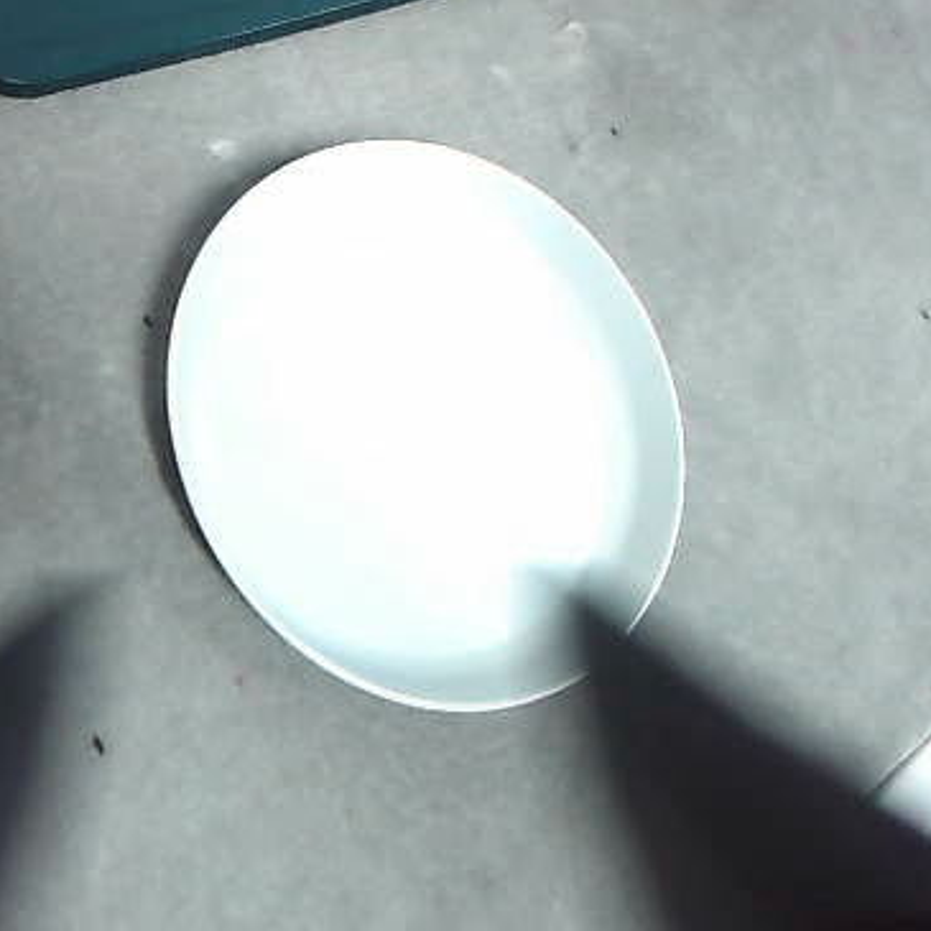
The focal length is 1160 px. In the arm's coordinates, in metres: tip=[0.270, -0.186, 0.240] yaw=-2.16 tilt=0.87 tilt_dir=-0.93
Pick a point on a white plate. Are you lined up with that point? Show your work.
White plate: pixel (419, 424)
Spot straight below the gripper: (29, 772)
Error right in the picture ~ 0.115 m
Error up in the picture ~ 0.108 m
Picture right, in the arm's axes = (cos(yaw), sin(yaw)) = (cos(-2.16), sin(-2.16)) = (-0.556, -0.831)
Picture up, in the arm's axes = (-sin(yaw), cos(yaw)) = (0.831, -0.556)
Move = error right * picture right + error up * picture up = 0.115 * (-0.556, -0.831) + 0.108 * (0.831, -0.556) = (0.026, -0.156) m
New position = tip + move = (0.270, -0.186) + (0.026, -0.156) = (0.296, -0.342) m
Length of the move = sqrt(0.026**2 + (-0.156)**2) = 0.158 m
Lined up (within 0.02 m)? 0.158 >= 0.02, so no
